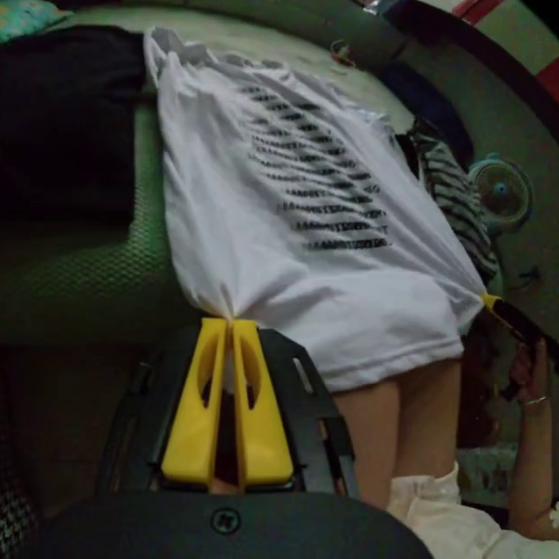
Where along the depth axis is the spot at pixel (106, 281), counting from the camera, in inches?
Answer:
About 8.4 inches
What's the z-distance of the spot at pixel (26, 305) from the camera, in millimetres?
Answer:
About 170 millimetres
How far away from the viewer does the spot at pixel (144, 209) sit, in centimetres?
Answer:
About 24.7 centimetres
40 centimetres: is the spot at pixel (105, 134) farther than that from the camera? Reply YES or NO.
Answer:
NO
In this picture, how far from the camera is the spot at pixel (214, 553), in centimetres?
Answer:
About 2.8 centimetres
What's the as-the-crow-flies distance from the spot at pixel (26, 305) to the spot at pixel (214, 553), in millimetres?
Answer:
About 291 millimetres
